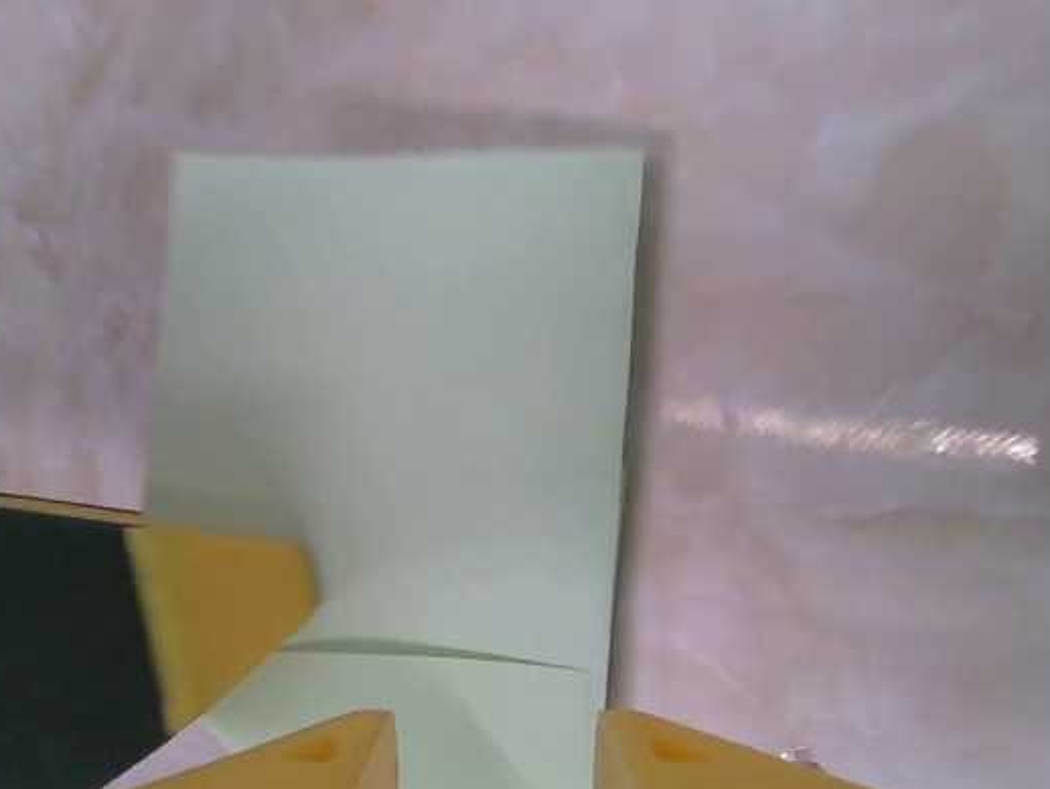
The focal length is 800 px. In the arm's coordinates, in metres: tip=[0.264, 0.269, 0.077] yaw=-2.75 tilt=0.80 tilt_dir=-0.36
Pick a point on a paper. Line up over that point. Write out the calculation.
Paper: at (489, 264)
Spot straight below the gripper: (714, 654)
Gap right in the picture ≈ -0.048 m
Gap up in the picture ≈ 0.081 m
Picture right, in the arm's axes = (cos(yaw), sin(yaw)) = (cos(-2.75), sin(-2.75)) = (-0.924, -0.382)
Picture up, in the arm's axes = (-sin(yaw), cos(yaw)) = (0.382, -0.924)
Move = gap right · picture right + gap up · picture up = -0.048 · (-0.924, -0.382) + 0.081 · (0.382, -0.924) = (0.075, -0.057) m
Target = tip + move = (0.264, 0.269) + (0.075, -0.057) = (0.339, 0.212) m
Length of the move = √(0.075² + (-0.057)²) = 0.094 m
Lined up before the move (within 0.02 m)? 0.094 ≥ 0.02, so no
